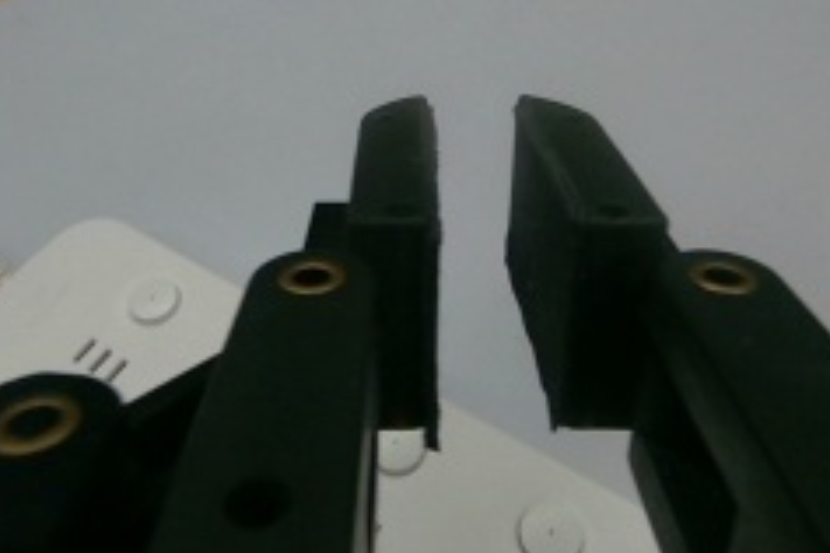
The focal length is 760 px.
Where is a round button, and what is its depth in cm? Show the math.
Pixel: (555, 533)
Opposite edges: (520, 537), (583, 537)
Size in pixels = 583 - 520 = 63 px
Real size ~ 1.4 cm
Depth = focal length * real size / size in pixels = 760 * 1.4 / 63 = 16.9 cm
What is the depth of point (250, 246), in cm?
27.3
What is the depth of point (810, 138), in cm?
28.9
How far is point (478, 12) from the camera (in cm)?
35.2
